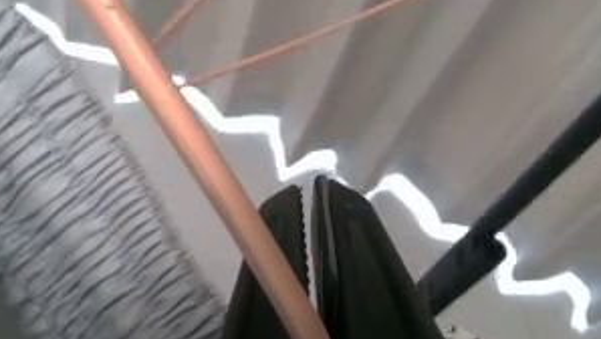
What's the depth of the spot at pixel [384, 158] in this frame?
4.6 feet
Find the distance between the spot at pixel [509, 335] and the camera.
4.7 feet
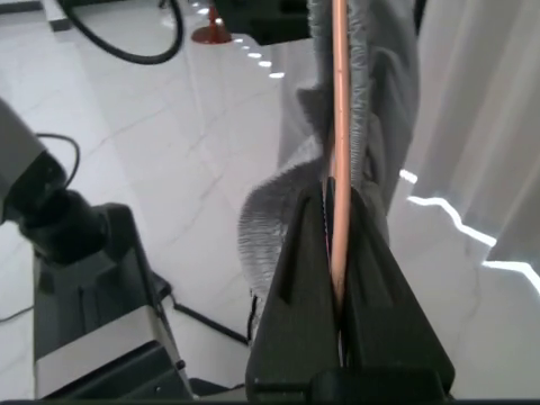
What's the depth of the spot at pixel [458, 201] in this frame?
4.9 feet
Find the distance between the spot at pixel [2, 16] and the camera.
11.3 feet
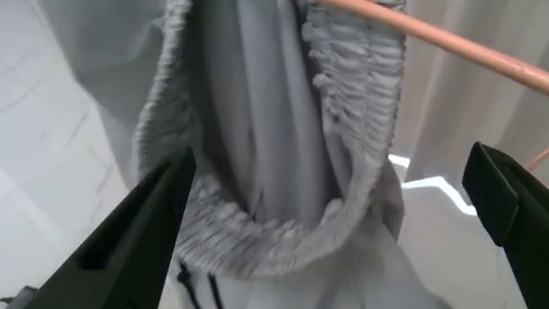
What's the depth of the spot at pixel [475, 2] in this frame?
3.1 feet
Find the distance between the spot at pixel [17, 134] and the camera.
5.4 feet
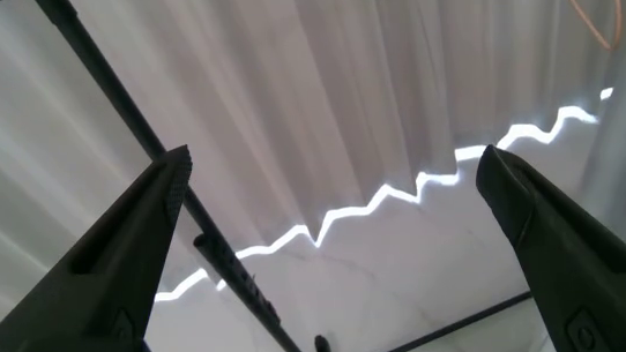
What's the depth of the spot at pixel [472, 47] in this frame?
4.0 feet
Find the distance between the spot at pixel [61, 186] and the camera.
3.6 feet
